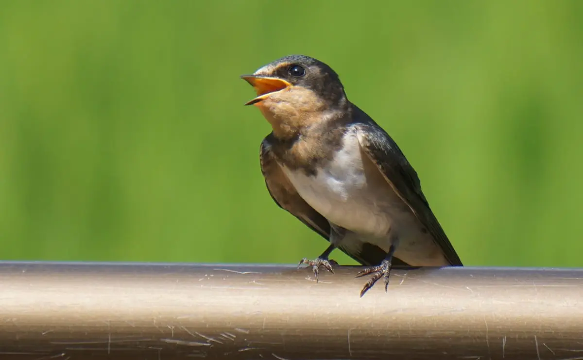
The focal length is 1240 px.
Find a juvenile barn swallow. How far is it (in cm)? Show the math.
Position in the image: (343, 172)
Edges: (262, 67), (413, 265)
Apparent span = √((413 - 262)² + (265 - 67)²) = 249 px
Real span ≈ 8.0 cm
Depth = focal length × real span / apparent span = 1240 × 8.0 / 249 = 39.8 cm
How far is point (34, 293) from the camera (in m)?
0.277
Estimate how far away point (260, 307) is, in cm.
27.8
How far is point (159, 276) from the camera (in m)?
0.282
